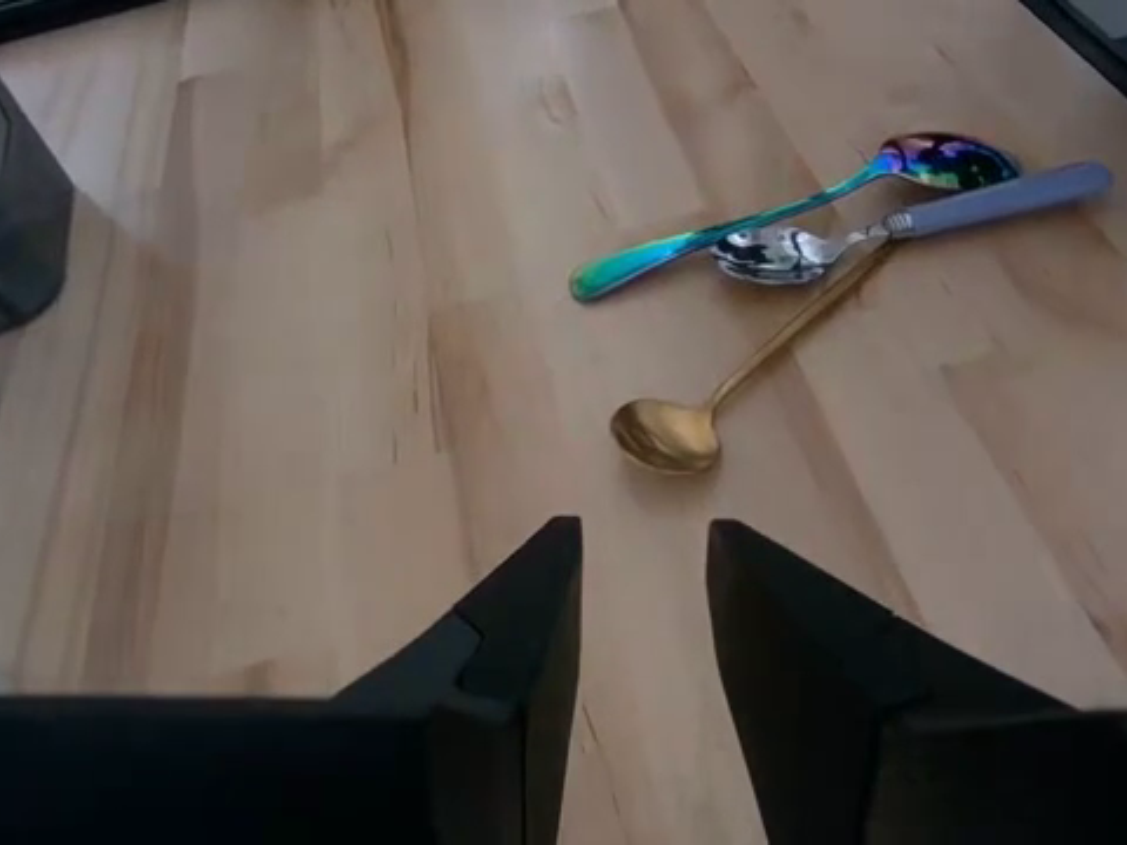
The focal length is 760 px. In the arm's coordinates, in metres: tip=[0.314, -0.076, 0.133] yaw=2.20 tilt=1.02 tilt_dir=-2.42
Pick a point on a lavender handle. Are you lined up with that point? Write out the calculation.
Lavender handle: at (916, 217)
Going straight down, the gripper lands at: (695, 789)
Offset right in the picture ≈ 0.109 m
Offset up in the picture ≈ 0.208 m
Picture right, in the arm's axes = (cos(yaw), sin(yaw)) = (cos(2.20), sin(2.20)) = (-0.589, 0.808)
Picture up, in the arm's axes = (-sin(yaw), cos(yaw)) = (-0.808, -0.589)
Move = offset right * picture right + offset up * picture up = 0.109 * (-0.589, 0.808) + 0.208 * (-0.808, -0.589) = (-0.232, -0.034) m
Goal = tip + move = (0.314, -0.076) + (-0.232, -0.034) = (0.082, -0.110) m
Length of the move = sqrt((-0.232)^2 + (-0.034)^2) = 0.234 m
Lined up (within 0.02 m)? 0.234 >= 0.02, so no
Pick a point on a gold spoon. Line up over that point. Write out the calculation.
Gold spoon: at (736, 374)
Going straight down, the gripper lands at: (695, 789)
Offset right in the picture ≈ 0.028 m
Offset up in the picture ≈ 0.144 m
Picture right, in the arm's axes = (cos(yaw), sin(yaw)) = (cos(2.20), sin(2.20)) = (-0.589, 0.808)
Picture up, in the arm's axes = (-sin(yaw), cos(yaw)) = (-0.808, -0.589)
Move = offset right * picture right + offset up * picture up = 0.028 * (-0.589, 0.808) + 0.144 * (-0.808, -0.589) = (-0.133, -0.062) m
Goal = tip + move = (0.314, -0.076) + (-0.133, -0.062) = (0.181, -0.138) m
Length of the move = sqrt((-0.133)^2 + (-0.062)^2) = 0.147 m
Already lined up (within 0.02 m)? 0.147 >= 0.02, so no
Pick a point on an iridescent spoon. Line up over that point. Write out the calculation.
Iridescent spoon: at (940, 163)
Going straight down, the gripper lands at: (695, 789)
Offset right in the picture ≈ 0.125 m
Offset up in the picture ≈ 0.236 m
Picture right, in the arm's axes = (cos(yaw), sin(yaw)) = (cos(2.20), sin(2.20)) = (-0.589, 0.808)
Picture up, in the arm's axes = (-sin(yaw), cos(yaw)) = (-0.808, -0.589)
Move = offset right * picture right + offset up * picture up = 0.125 * (-0.589, 0.808) + 0.236 * (-0.808, -0.589) = (-0.264, -0.038) m
Goal = tip + move = (0.314, -0.076) + (-0.264, -0.038) = (0.050, -0.114) m
Length of the move = sqrt((-0.264)^2 + (-0.038)^2) = 0.267 m
Already lined up (within 0.02 m)? 0.267 >= 0.02, so no
